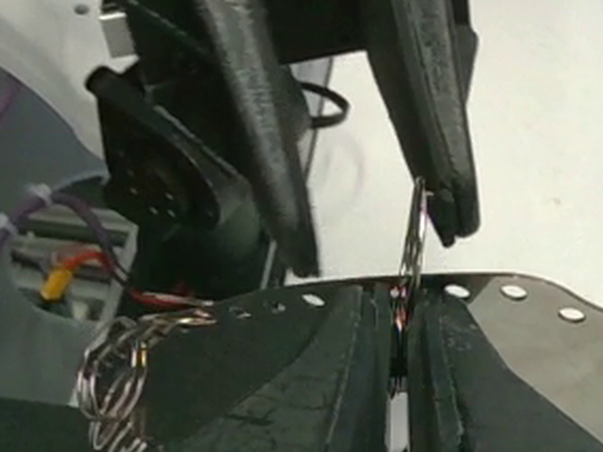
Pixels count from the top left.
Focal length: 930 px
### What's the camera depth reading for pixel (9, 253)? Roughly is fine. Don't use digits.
Fifty-two centimetres

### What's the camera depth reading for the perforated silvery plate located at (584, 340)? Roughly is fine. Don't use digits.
Fourteen centimetres

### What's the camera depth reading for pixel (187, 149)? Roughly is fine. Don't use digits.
Thirty-eight centimetres

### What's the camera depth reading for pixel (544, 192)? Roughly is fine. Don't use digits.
Fifty-four centimetres

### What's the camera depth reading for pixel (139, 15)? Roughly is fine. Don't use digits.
Twenty centimetres

